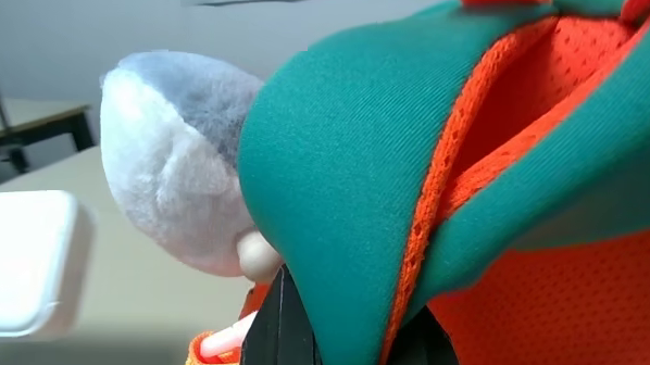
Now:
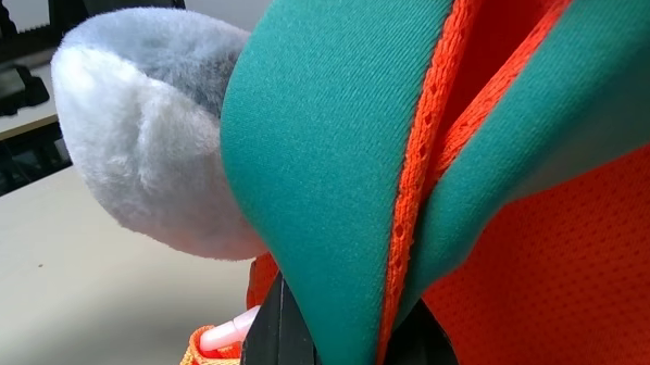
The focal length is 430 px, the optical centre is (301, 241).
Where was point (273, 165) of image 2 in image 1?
moved
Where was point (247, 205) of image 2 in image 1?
moved
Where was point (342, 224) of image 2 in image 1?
moved
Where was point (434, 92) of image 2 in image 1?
moved
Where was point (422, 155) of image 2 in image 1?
moved
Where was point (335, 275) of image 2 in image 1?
moved
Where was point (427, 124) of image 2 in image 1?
moved
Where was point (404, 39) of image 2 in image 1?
moved
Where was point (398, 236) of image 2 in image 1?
moved
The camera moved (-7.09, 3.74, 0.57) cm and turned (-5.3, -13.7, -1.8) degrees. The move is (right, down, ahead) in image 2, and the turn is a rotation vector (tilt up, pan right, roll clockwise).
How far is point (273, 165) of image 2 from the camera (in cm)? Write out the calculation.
Match in image 1: it moved, so can't triangulate
Estimated depth ≈ 7.7 cm
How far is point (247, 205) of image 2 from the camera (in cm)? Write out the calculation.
Match in image 1: it moved, so can't triangulate
Estimated depth ≈ 8.6 cm
